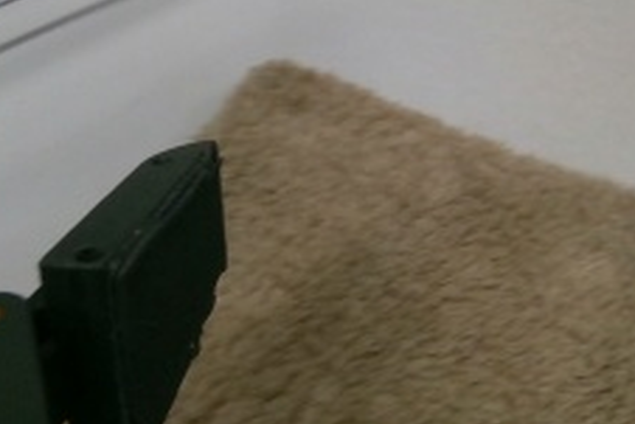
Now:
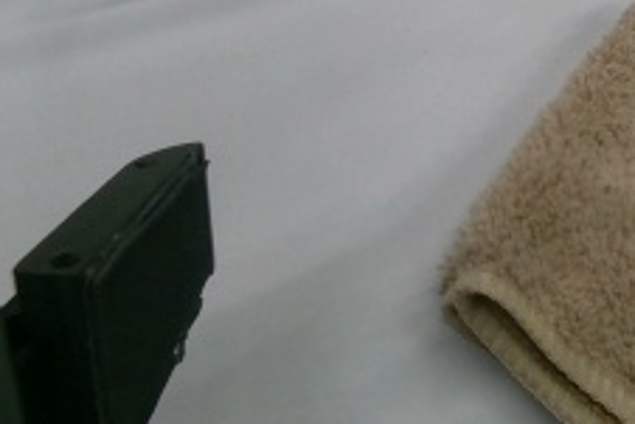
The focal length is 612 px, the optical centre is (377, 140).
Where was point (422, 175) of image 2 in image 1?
hidden
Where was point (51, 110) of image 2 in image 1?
out of view
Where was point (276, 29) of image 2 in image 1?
out of view
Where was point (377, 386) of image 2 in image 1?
out of view
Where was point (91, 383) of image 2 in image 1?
on the gripper
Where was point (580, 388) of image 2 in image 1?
out of view
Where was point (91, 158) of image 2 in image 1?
out of view
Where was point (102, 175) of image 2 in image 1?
out of view
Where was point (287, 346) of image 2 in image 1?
out of view
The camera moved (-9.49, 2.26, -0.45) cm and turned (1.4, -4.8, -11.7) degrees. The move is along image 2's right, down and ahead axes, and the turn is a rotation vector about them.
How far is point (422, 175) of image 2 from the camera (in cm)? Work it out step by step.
Match in image 1: hidden, so can't triangulate
Estimated depth ≈ 15.9 cm
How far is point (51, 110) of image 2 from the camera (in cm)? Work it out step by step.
Match in image 1: out of view, so can't triangulate
Estimated depth ≈ 15.6 cm
